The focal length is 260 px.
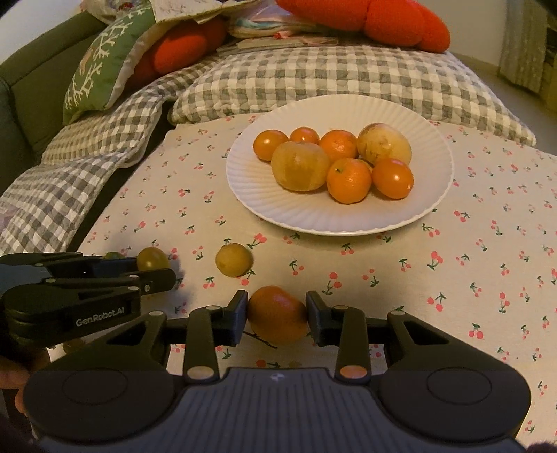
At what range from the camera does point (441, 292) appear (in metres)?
0.16

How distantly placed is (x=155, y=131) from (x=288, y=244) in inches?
13.13

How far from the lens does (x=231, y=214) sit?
25.2 centimetres

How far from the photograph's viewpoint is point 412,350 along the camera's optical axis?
0.200 ft

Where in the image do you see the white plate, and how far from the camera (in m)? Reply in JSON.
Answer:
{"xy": [432, 195], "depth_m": 0.168}

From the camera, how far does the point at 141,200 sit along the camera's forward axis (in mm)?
304

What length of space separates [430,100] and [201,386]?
0.39 metres

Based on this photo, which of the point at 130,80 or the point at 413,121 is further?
the point at 130,80

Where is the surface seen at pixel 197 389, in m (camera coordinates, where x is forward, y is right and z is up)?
(0.049, -0.018, -0.034)

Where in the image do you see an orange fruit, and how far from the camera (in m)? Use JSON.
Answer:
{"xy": [277, 314], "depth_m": 0.127}

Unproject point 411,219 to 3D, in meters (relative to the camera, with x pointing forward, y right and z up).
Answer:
(0.155, 0.089, 0.011)

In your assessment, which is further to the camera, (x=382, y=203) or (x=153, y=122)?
(x=153, y=122)

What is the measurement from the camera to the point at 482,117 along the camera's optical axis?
0.819ft

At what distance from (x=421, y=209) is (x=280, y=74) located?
0.957 feet

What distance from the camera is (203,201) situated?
274 mm

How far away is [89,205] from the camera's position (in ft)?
0.93

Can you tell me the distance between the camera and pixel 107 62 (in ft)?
1.10

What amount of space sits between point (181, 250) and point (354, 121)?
0.23 m

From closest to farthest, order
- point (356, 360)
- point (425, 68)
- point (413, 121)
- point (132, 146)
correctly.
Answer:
point (356, 360) → point (413, 121) → point (425, 68) → point (132, 146)
